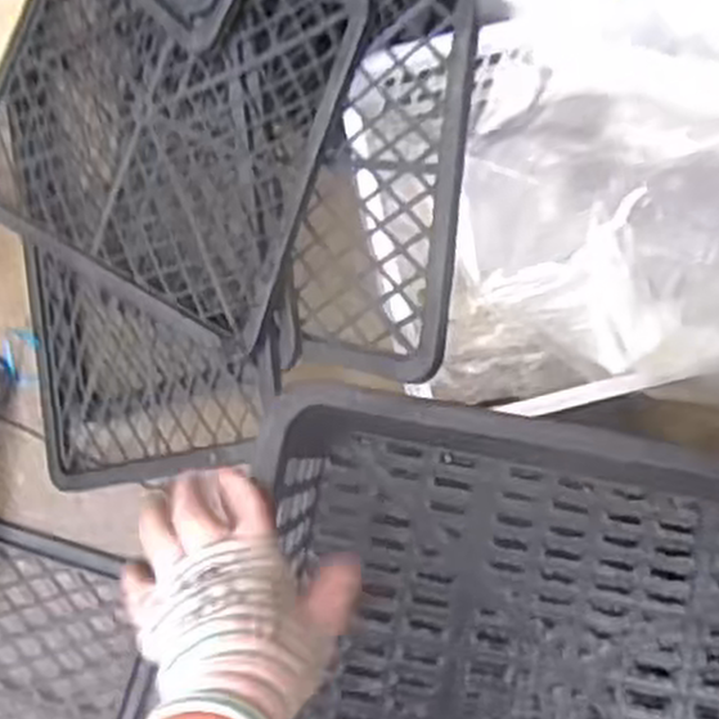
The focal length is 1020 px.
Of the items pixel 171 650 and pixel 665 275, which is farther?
pixel 665 275

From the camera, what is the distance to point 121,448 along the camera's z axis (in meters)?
1.068

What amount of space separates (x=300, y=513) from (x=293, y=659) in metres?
0.344

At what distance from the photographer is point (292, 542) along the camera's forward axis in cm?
83.0

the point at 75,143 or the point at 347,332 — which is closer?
the point at 347,332

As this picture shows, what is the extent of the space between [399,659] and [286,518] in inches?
5.70

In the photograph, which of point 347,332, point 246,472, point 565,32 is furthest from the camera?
point 565,32

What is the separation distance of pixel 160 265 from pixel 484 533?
1.397 feet

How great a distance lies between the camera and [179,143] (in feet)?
3.348

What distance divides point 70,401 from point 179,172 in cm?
29.7

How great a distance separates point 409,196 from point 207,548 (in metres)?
0.426

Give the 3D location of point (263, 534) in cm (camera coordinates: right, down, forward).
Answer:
(-5.1, 9.2, 53.5)

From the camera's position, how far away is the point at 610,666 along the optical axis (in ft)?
2.684

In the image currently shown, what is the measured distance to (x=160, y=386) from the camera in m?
1.047

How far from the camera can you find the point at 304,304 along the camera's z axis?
0.942 meters

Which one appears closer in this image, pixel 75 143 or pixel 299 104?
pixel 299 104

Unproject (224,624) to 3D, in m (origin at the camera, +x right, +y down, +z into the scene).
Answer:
(-0.065, 0.128, 0.493)

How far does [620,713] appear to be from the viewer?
0.812 meters

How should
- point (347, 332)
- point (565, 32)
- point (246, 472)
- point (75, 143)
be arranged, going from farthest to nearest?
point (75, 143) → point (565, 32) → point (347, 332) → point (246, 472)

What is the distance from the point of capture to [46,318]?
1.145 metres

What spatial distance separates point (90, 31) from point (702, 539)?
2.631 feet

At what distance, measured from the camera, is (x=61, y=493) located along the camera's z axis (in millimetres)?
1128

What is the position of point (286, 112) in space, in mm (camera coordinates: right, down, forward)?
(-68, -228, 941)
